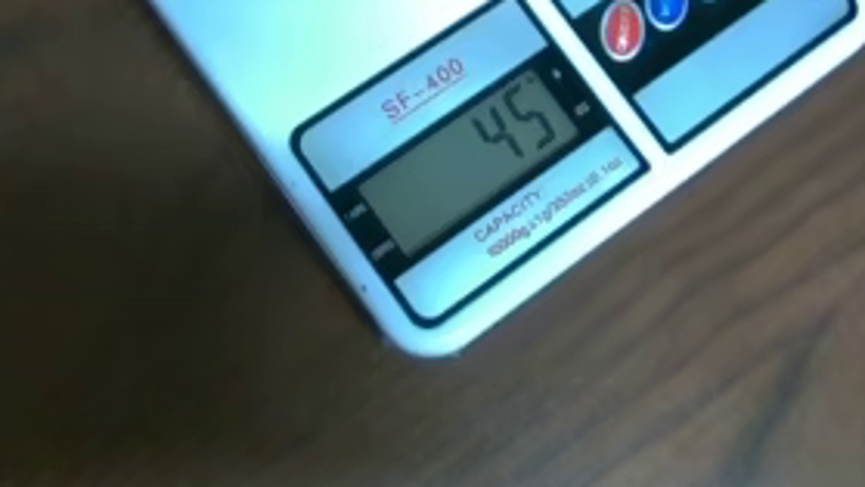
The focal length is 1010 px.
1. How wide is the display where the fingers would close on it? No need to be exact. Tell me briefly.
Close to 20 mm.
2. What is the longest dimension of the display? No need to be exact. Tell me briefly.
Around 51 mm, longest side.
